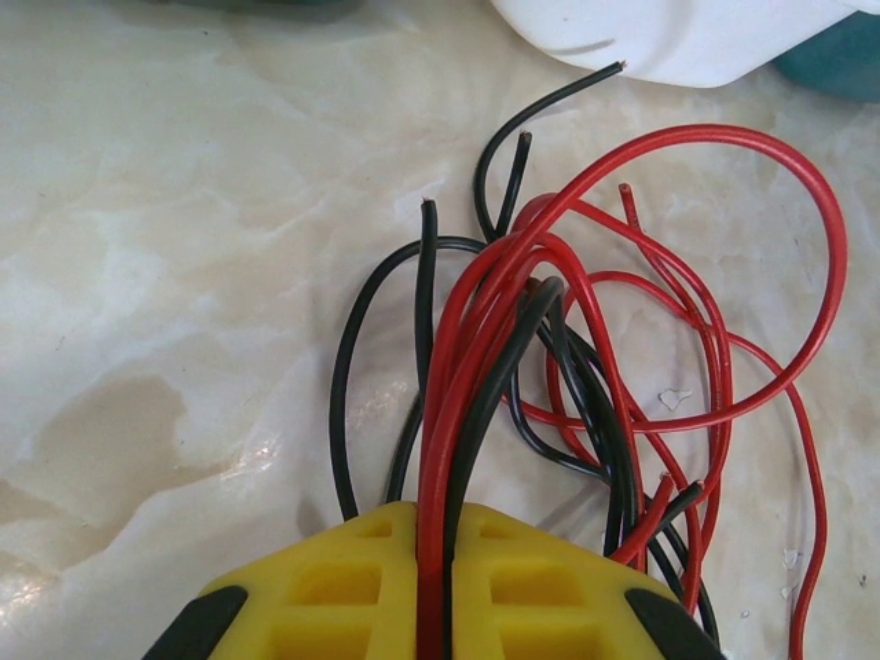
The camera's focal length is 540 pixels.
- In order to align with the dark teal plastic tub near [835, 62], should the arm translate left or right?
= right
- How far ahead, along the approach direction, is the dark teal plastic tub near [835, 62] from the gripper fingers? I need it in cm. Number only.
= 20.7
